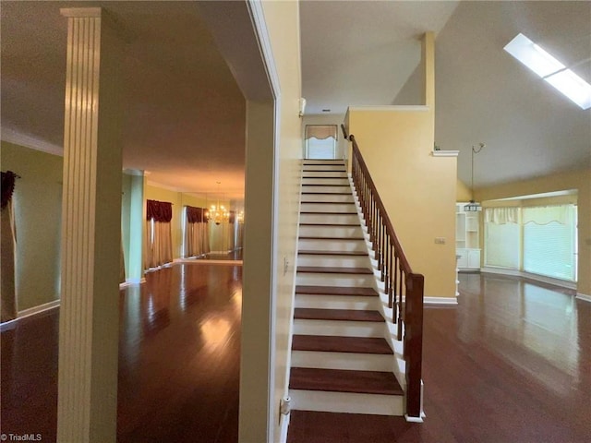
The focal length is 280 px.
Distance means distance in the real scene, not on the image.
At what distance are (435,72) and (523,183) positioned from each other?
4221 mm

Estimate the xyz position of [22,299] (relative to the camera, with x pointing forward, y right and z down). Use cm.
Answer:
(406, -400, 115)

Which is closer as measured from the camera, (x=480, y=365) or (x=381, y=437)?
(x=381, y=437)

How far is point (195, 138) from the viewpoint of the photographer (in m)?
3.98

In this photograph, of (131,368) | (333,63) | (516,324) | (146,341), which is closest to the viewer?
(131,368)

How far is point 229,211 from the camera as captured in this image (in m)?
11.0

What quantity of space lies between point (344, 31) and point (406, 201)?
318 cm

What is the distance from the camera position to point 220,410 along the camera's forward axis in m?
2.16

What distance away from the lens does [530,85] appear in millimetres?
4500

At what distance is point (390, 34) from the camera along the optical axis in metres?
4.97

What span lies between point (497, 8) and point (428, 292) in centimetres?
435

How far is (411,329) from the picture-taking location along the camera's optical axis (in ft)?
6.70

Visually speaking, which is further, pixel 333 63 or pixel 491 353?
pixel 333 63

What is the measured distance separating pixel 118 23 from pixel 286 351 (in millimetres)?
2346

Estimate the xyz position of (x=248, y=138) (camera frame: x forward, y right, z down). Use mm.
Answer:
(1355, -228, -405)

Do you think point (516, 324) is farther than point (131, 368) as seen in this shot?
Yes

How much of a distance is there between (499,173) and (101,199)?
29.5 ft

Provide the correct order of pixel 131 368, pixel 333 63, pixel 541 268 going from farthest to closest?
pixel 541 268, pixel 333 63, pixel 131 368

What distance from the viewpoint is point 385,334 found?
8.27 feet

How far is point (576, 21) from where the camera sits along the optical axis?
328 centimetres

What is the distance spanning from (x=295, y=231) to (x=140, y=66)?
199cm

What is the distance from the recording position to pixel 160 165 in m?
5.71

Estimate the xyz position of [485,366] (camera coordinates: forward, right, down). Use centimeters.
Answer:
(281, 192, 147)
